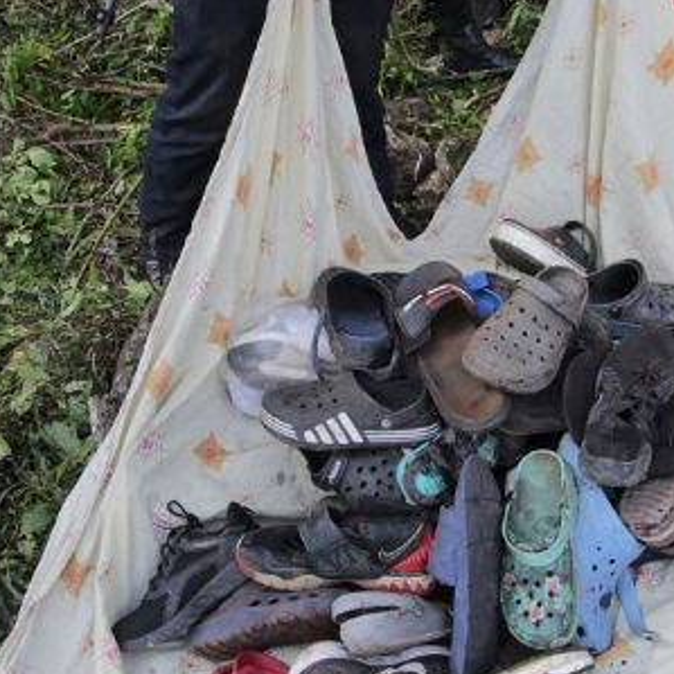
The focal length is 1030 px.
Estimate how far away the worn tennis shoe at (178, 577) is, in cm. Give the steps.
Edge pixels: (231, 503), (167, 647)
Actual size parallel to the image plane: about 26.8 cm
Size in pixels = sqrt((231 - 167)^2 + (647 - 503)^2) = 158 px
Depth = focal length * actual size / size in pixels = 1030 * 26.8 / 158 = 174.7 cm
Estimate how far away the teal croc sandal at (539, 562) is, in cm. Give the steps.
Edge pixels: (539, 449), (539, 651)
Actual size parallel to the image plane: about 33.0 cm
Size in pixels = 651 - 449 = 202 px
Depth = focal length * actual size / size in pixels = 1030 * 33.0 / 202 = 168.3 cm
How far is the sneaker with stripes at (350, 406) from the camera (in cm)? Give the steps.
Edge pixels: (259, 417), (434, 406)
Actual size parallel to the image plane: about 32.3 cm
Size in pixels = sqrt((434 - 259)^2 + (417 - 406)^2) = 175 px
Depth = focal length * actual size / size in pixels = 1030 * 32.3 / 175 = 190.1 cm
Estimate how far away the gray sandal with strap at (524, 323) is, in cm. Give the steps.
Edge pixels: (560, 266), (498, 390)
Actual size parallel to the image plane: about 25.1 cm
Size in pixels = sqrt((560 - 498)^2 + (390 - 266)^2) = 139 px
Depth = focal length * actual size / size in pixels = 1030 * 25.1 / 139 = 186.0 cm
